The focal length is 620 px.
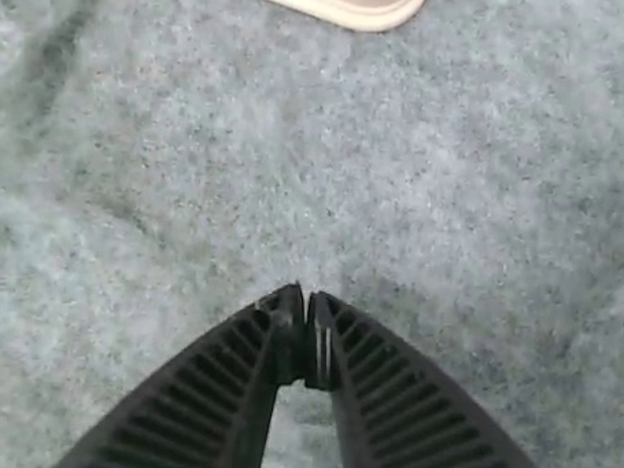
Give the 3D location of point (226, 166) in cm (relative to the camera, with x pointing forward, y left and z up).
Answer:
(16.7, 2.3, 1.8)

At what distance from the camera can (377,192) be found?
0.17 meters

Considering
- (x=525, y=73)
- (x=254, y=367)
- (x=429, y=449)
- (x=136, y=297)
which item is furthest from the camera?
(x=525, y=73)

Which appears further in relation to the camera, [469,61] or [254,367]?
[469,61]

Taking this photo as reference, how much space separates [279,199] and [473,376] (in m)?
0.07

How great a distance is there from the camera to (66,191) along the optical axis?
16.4 centimetres

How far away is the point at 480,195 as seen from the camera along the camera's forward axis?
0.550ft

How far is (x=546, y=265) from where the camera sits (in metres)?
0.16

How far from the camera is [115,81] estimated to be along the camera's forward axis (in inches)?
6.77

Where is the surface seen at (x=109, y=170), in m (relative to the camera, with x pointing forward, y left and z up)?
(0.166, 0.053, 0.017)

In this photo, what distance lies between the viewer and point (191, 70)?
6.84 inches

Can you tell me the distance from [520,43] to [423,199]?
5.9 cm

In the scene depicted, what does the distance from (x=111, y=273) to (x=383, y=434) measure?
0.09 meters

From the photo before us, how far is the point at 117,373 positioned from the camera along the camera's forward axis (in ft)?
0.50

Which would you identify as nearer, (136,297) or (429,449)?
(429,449)

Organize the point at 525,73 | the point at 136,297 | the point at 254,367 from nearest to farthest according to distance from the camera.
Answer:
1. the point at 254,367
2. the point at 136,297
3. the point at 525,73

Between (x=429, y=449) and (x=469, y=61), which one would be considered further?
(x=469, y=61)

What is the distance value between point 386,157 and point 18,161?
0.316 ft

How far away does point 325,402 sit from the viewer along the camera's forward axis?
5.98 inches

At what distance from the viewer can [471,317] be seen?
0.521ft

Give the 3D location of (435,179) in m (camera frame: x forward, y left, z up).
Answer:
(0.169, -0.034, 0.015)

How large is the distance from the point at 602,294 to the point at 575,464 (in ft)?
0.14

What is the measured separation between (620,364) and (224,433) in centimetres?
11.1
